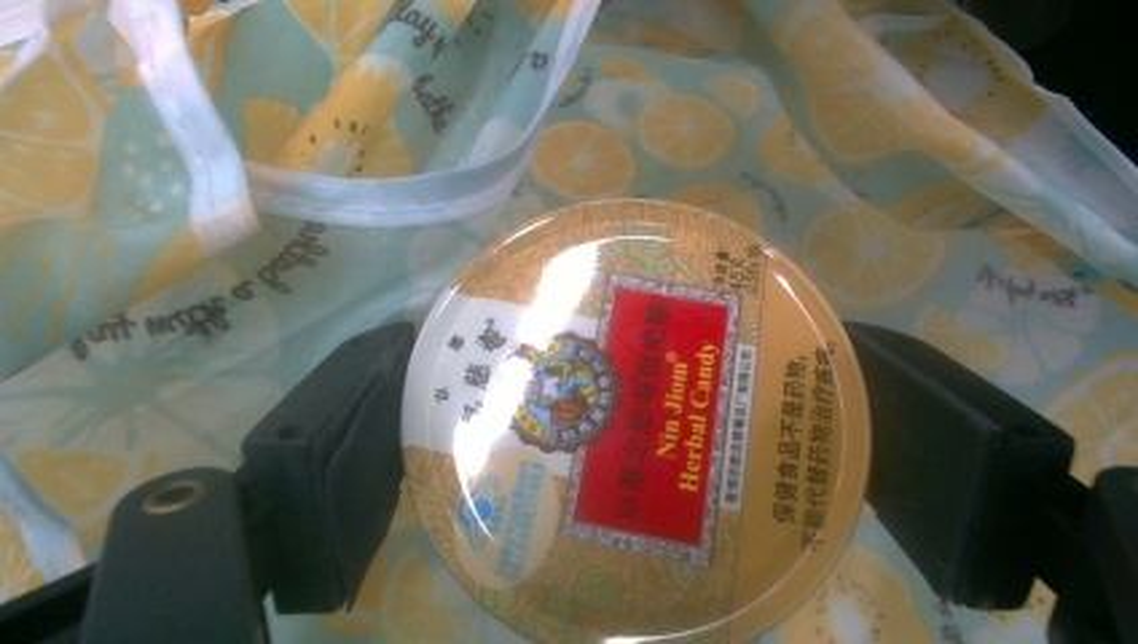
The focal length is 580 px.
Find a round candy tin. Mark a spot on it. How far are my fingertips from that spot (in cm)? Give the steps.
Where the fingertips would meet: at (618, 361), depth ≈ 11.4 cm
Round candy tin: at (637, 414), depth ≈ 7.6 cm
Ahead = object depth - fingertip depth = 7.6 - 11.4 = -3.8 cm
Right of the fingertips ≈ -0.1 cm
Down from the fingertips ≈ 0.5 cm
Distance = √(ahead² + right² + down²) = √((-3.8)² + (-0.1)² + 0.5²) = 3.8 cm
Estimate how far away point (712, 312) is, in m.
0.080
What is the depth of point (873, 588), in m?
0.175
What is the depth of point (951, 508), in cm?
7.0
